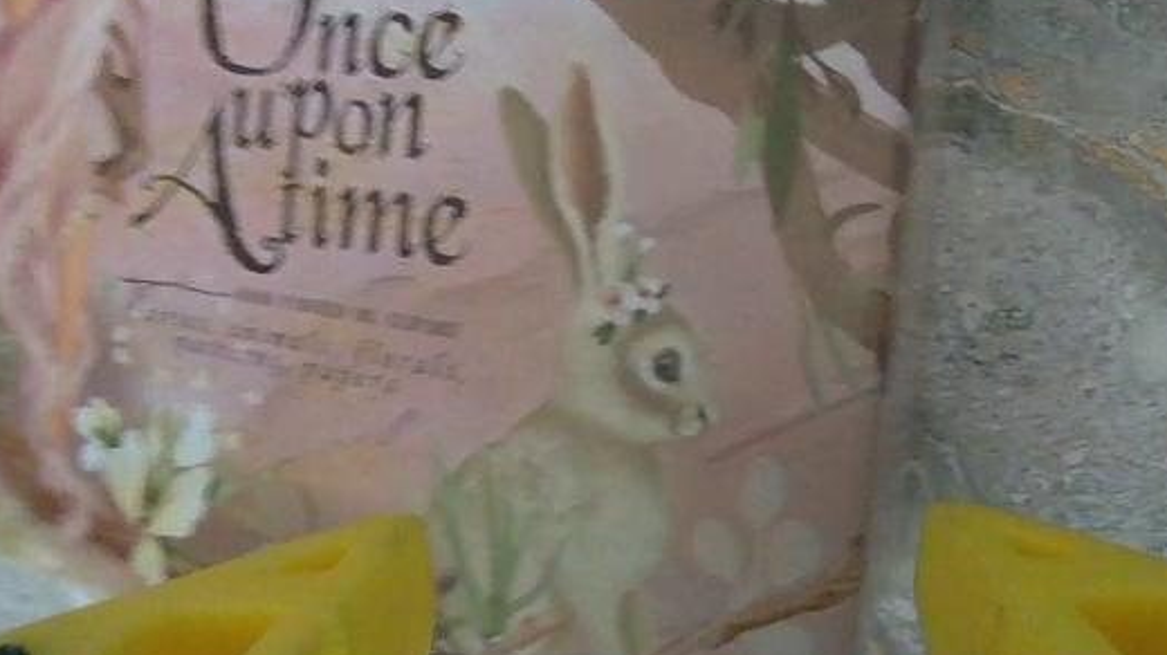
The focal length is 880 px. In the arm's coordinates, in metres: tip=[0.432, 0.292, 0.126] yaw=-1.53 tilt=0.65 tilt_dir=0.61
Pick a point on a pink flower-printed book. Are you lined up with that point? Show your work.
Pink flower-printed book: at (434, 50)
Where the gripper would land if lowered straight down: (738, 508)
Error right in the image ≈ -0.045 m
Error up in the image ≈ 0.067 m
Image right, in the arm's axes = (cos(yaw), sin(yaw)) = (cos(-1.53), sin(-1.53)) = (0.041, -0.999)
Image up, in the arm's axes = (-sin(yaw), cos(yaw)) = (0.999, 0.041)
Move = error right × image right + error up × image up = -0.045 × (0.041, -0.999) + 0.067 × (0.999, 0.041) = (0.065, 0.048) m
Target = tip + move = (0.432, 0.292) + (0.065, 0.048) = (0.497, 0.340) m
Distance to move = √(0.065² + 0.048²) = 0.081 m
Lined up (within 0.02 m)? 0.081 ≥ 0.02, so no
